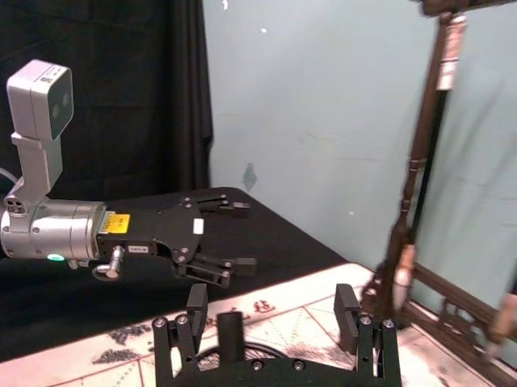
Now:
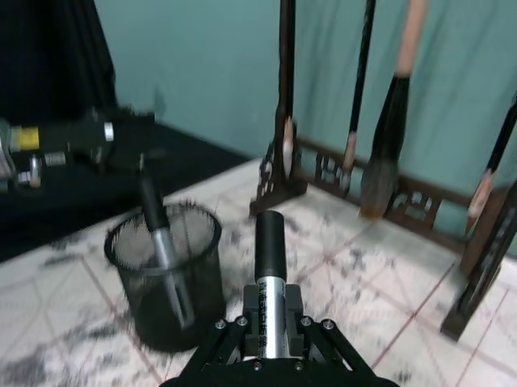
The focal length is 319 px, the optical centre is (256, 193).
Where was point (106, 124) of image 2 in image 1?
[196, 220]
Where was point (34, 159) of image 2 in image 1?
[117, 250]
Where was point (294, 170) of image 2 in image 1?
[406, 304]
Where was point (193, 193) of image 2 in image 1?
[271, 298]
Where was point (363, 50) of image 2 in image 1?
out of view
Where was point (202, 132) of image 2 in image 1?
[289, 217]
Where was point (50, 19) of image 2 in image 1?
[170, 94]
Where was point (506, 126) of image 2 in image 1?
out of view
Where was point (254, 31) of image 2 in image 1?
[368, 126]
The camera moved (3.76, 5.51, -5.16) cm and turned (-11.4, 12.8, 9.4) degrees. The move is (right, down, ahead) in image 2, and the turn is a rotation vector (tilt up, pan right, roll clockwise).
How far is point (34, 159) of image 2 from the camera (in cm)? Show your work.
In image 1: (117, 250)
Lens distortion: small
With the camera's turn undone = (117, 250) rotated by (11.4, -12.8, -9.4) degrees = (34, 220)
Parallax in y = 220 - 159 = 61 px
Pixels from centre = 220 - 193 = 27 px
Depth = (focal length * move down - pixels from centre * move ahead) / parallax = (319 * 5.51 - 27 * (-5.16)) / 61 = (1757.69 - (-139.32)) / 61 = 1897.01 / 61 = 31.1 cm
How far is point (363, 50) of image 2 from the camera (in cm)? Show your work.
In image 1: out of view, so can't triangulate
Estimated depth: about 27.6 cm
